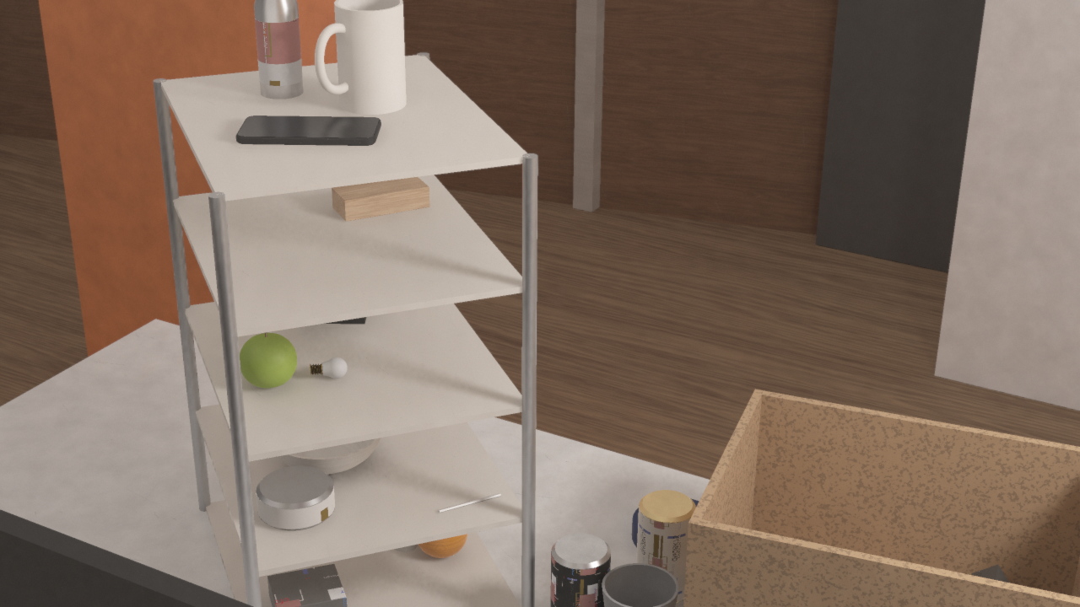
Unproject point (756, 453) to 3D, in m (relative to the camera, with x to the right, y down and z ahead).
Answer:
(0.259, 0.180, 1.827)

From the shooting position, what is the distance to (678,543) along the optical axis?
1.75 m

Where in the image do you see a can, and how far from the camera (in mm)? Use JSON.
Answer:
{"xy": [295, 497], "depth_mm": 1658}

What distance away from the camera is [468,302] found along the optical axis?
4311mm

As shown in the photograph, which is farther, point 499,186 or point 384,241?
point 499,186

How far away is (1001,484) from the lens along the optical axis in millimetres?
1737

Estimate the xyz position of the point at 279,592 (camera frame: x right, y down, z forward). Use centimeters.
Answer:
(-29.9, 33.2, 174.9)

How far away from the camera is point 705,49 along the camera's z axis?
462.1cm

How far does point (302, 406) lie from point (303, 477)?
0.11 metres

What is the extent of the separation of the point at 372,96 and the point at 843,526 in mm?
762

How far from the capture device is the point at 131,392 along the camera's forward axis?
2.24 metres

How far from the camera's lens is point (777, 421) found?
5.923 ft

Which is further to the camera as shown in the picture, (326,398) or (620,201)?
(620,201)

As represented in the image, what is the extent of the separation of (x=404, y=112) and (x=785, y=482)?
2.112 ft

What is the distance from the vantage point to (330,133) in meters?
1.54

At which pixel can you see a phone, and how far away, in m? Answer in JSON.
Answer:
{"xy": [309, 131], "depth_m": 1.543}

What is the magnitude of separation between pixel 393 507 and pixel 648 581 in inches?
11.65

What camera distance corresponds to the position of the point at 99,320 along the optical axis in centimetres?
306.2

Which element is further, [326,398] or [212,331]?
[212,331]
